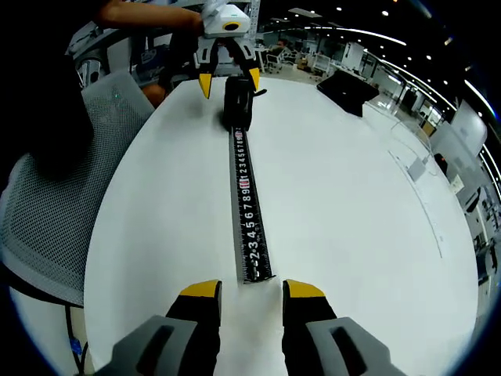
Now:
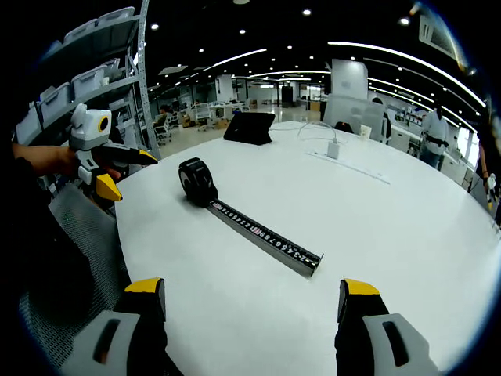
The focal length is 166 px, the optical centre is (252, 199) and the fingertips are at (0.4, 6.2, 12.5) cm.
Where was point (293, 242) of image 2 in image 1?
[264, 230]
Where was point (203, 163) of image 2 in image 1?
[251, 84]
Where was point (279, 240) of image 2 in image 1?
[253, 213]
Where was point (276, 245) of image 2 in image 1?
[245, 215]
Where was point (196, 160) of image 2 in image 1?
[248, 78]
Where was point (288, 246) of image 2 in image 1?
[255, 227]
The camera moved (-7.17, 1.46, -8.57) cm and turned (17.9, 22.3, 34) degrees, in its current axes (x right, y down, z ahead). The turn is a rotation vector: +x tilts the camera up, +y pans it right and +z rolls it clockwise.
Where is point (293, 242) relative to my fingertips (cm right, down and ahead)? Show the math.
In image 1: (264, 230)
Lens distortion: small
With the camera's turn undone = (264, 230) rotated by (-17.9, -22.3, -34) degrees = (234, 294)
Disparity in x = 234 - 293 = -59 px
Pixels from centre = 234 - 252 = -18 px
Depth = (focal length * move right - pixels from centre * move ahead) / disparity = (166 * (-7.17) - (-18) * (-8.57)) / (-59) = (-1190.22 - 154.26) / (-59) = -1344.48 / (-59) = 22.8 cm
Right of the camera ~ 5.9 cm
Down from the camera ~ 6.2 cm
Offset = (right, down, depth) - fingertips = (5.9, 6.2, 22.8) - (0.4, 6.2, 12.5) = (5.5, 0.0, 10.3) cm
Between the fingers? no
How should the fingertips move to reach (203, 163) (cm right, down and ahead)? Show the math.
In image 1: (251, 84)
Lens distortion: too large to triangulate
Estimated depth ~ 29.9 cm
Right of the camera ~ -9.4 cm
Down from the camera ~ -6.8 cm
Offset = (right, down, depth) - fingertips = (-9.4, -6.8, 29.9) - (0.4, 6.2, 12.5) = (-9.8, -13.0, 17.4) cm
Between the fingers? no
